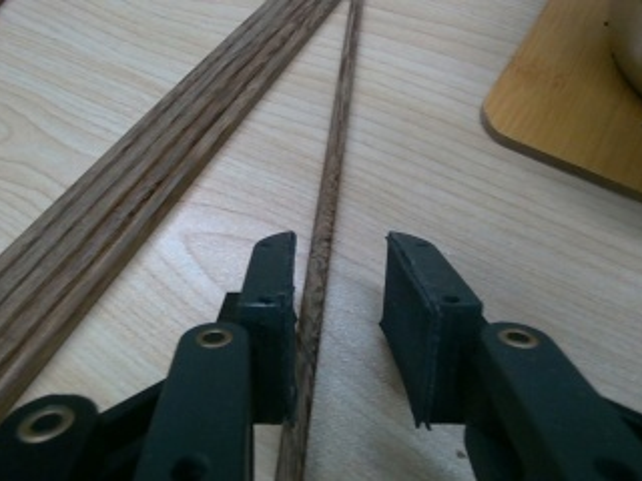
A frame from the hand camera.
- farther from viewpoint the spot at (121, 359) vs the spot at (273, 341): The spot at (121, 359)
- the spot at (604, 77) distance from lens: 0.150 m
- distance camera to the spot at (376, 109): 0.151 m
